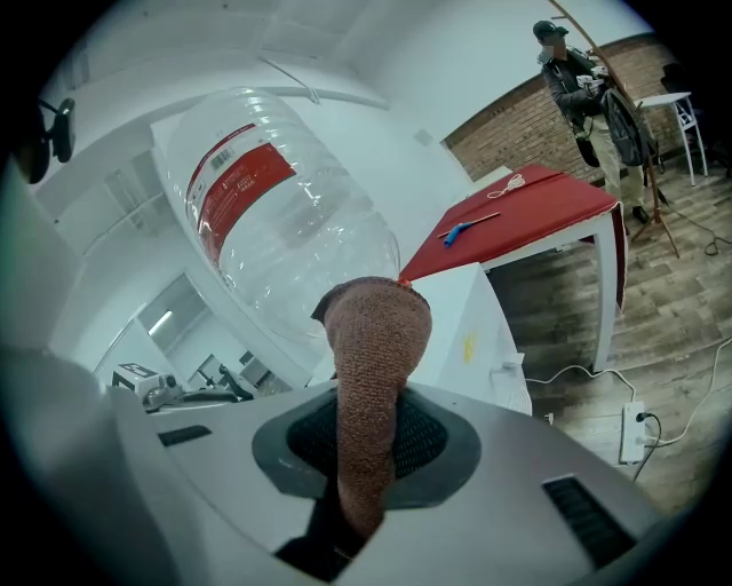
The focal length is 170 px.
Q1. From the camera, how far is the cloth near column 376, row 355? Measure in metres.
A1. 0.071 metres

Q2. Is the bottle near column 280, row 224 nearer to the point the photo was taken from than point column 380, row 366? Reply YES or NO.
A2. NO

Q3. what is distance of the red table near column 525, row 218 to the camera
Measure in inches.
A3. 15.9 inches

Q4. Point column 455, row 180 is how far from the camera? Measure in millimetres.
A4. 1683 millimetres

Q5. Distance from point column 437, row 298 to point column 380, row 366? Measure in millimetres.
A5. 199 millimetres

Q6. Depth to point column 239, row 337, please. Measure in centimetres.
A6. 181.8 centimetres

